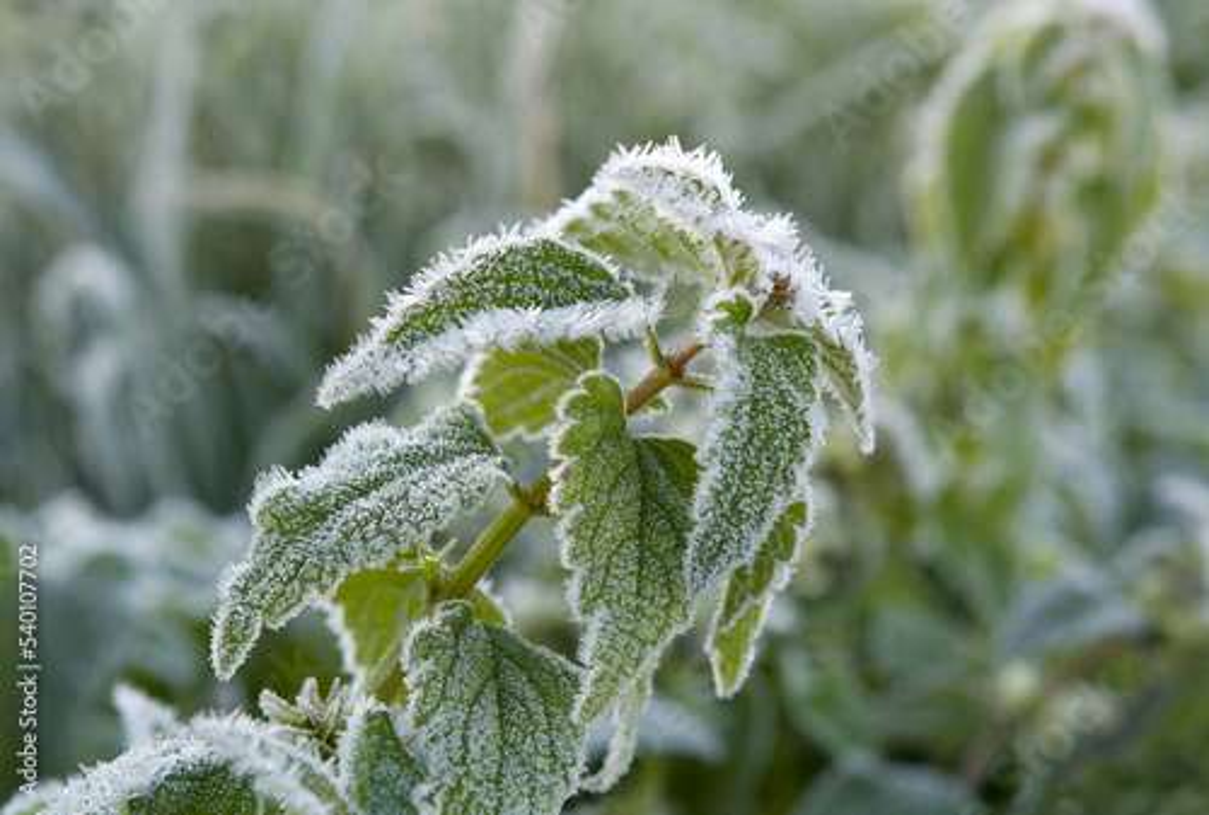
| width across the green stem near (525, 511) | 0.3 centimeters |
